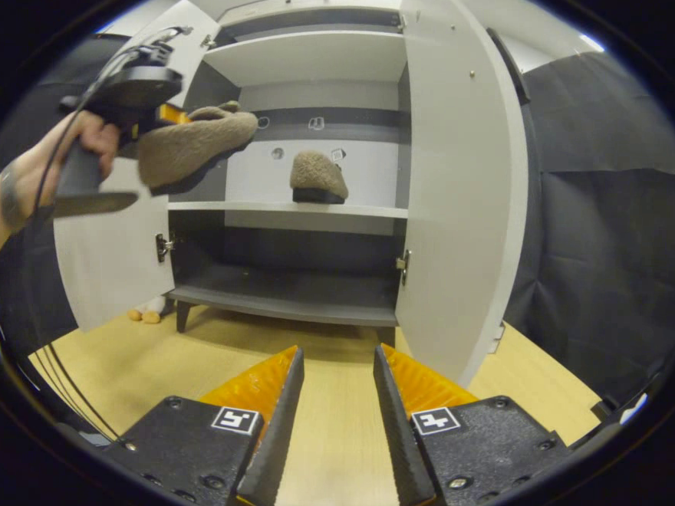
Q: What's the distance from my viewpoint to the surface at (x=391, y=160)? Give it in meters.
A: around 0.608 meters
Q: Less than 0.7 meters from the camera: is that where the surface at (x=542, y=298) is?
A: no
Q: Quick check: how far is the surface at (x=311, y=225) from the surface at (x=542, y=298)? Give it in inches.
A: around 43.1 inches
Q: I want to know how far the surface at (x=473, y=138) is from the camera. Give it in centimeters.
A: around 15.4 centimeters
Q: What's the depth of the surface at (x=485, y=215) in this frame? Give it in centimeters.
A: around 15.0 centimeters
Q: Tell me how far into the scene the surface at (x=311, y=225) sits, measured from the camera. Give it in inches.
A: around 26.2 inches
